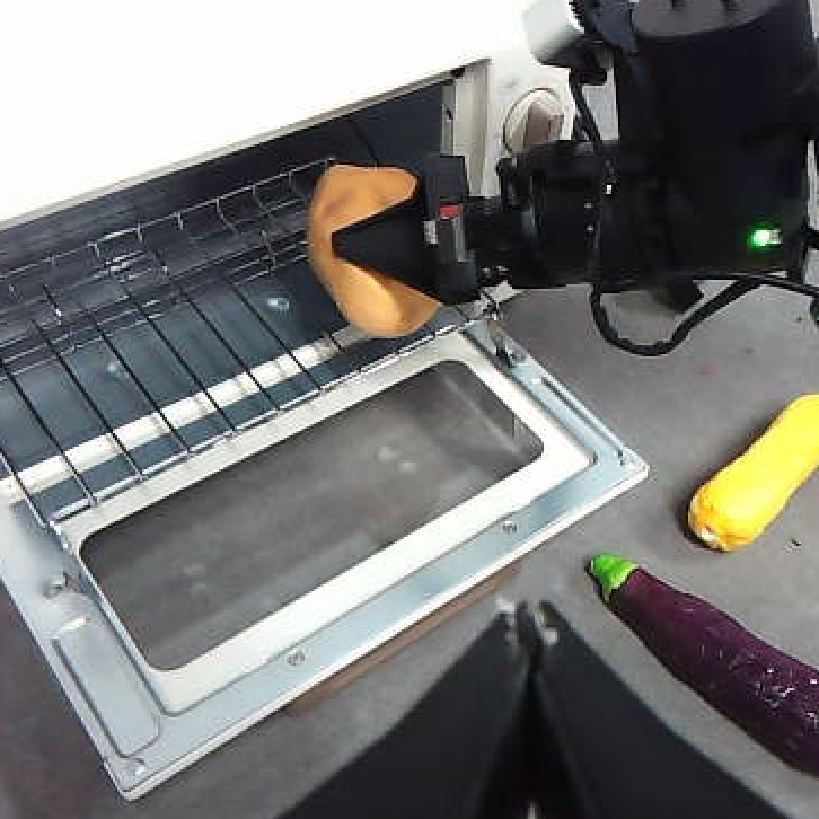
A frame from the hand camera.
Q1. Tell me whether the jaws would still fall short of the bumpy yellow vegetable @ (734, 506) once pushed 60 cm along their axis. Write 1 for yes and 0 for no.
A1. 0

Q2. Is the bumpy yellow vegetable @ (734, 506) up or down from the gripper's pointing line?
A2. down

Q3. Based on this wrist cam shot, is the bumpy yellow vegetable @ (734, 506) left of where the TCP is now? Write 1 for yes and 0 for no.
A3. 0

